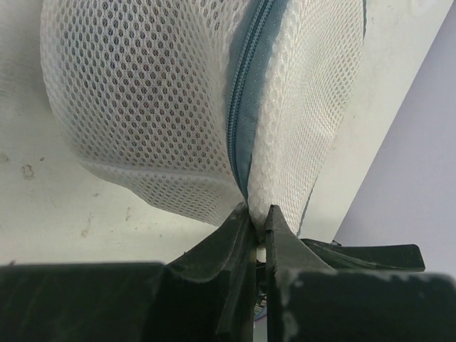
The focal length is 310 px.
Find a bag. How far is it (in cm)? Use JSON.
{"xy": [200, 85], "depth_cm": 12.7}
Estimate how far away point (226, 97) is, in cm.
11.4
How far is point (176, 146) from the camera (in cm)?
14.2
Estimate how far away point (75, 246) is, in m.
0.258
